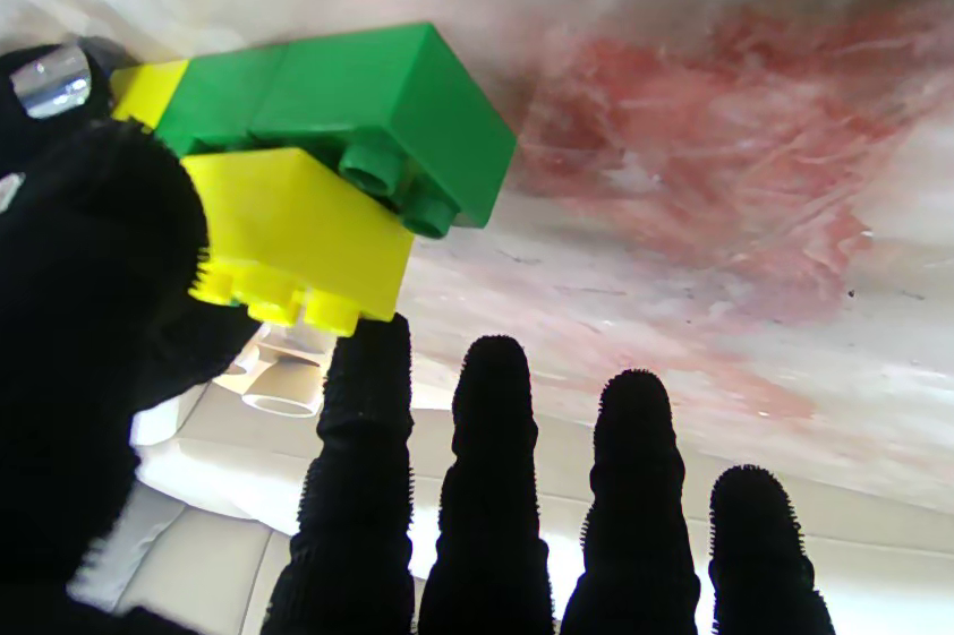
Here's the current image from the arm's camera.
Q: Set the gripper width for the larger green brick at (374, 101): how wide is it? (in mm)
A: Around 28 millimetres
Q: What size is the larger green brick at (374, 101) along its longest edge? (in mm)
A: Around 46 millimetres
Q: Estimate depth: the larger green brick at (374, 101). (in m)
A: Around 0.097 metres
